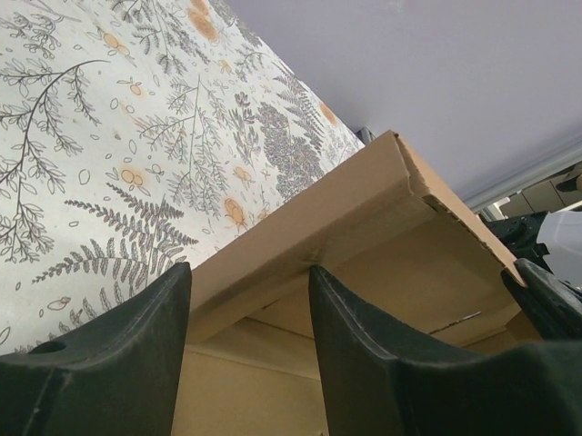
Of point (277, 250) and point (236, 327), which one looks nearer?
point (277, 250)

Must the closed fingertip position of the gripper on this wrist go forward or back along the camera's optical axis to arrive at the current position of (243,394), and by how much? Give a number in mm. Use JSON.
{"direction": "forward", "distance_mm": 52}

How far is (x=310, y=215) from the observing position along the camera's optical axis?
0.458ft

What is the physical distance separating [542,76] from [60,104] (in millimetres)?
730

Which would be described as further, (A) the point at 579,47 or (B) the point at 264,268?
(A) the point at 579,47

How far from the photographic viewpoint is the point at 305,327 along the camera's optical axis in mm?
251

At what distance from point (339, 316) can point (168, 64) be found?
280mm

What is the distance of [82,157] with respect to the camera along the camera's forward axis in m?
0.19

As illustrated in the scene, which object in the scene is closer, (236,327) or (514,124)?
(236,327)

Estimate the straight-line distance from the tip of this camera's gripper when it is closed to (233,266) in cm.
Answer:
1.0

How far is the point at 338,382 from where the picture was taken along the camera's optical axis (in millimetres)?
98

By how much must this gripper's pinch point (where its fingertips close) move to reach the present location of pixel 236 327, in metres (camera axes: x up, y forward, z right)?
(-0.040, 0.064, -0.015)

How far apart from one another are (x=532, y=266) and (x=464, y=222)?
0.252ft

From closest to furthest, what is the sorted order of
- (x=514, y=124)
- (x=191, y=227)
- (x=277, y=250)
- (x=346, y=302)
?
(x=346, y=302), (x=277, y=250), (x=191, y=227), (x=514, y=124)

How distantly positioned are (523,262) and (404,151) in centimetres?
11.4

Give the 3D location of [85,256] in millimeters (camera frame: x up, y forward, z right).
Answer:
(-17, 169, -93)

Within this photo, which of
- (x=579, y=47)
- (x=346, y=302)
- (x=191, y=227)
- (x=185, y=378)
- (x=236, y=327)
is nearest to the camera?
(x=346, y=302)

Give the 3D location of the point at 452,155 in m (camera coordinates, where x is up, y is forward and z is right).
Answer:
(0.120, 0.782, 0.309)

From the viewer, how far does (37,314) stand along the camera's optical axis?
5.54 inches

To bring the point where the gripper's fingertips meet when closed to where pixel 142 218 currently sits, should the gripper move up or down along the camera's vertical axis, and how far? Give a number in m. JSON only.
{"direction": "up", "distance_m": 0.020}

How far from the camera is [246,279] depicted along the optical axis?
0.15 metres

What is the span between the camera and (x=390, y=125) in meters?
0.72

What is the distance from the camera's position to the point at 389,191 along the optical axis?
4.84 inches

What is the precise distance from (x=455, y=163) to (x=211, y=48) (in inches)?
22.71

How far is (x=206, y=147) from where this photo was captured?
29.0cm

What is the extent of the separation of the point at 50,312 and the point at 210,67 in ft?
0.93

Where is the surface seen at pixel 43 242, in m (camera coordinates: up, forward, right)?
(-0.011, 0.156, -0.105)
